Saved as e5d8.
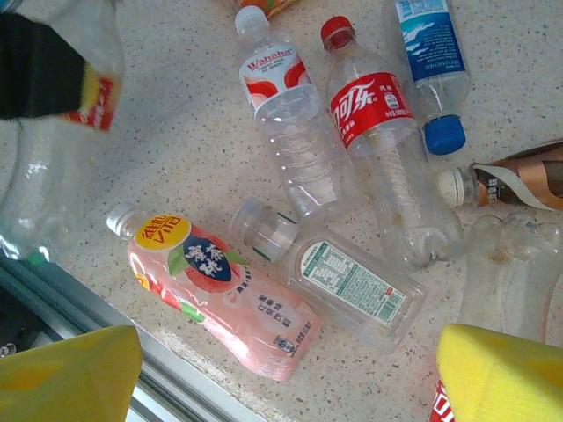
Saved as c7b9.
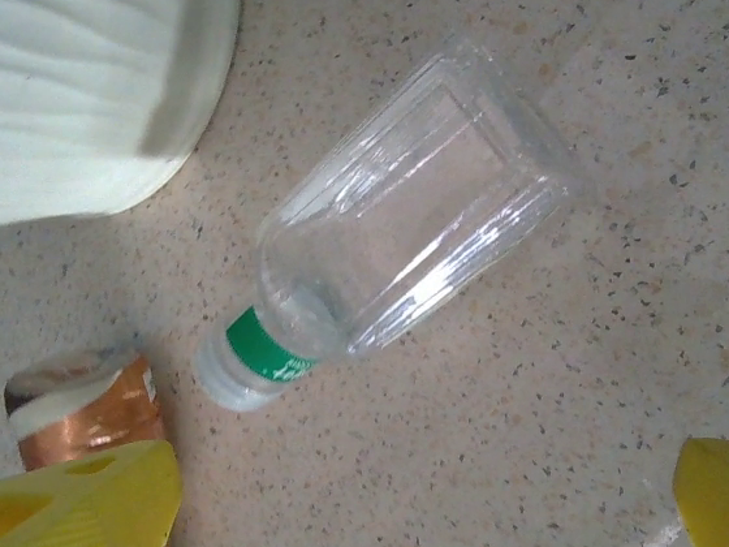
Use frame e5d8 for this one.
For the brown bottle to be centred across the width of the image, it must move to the left.
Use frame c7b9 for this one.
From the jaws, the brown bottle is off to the left as seen in the photo.
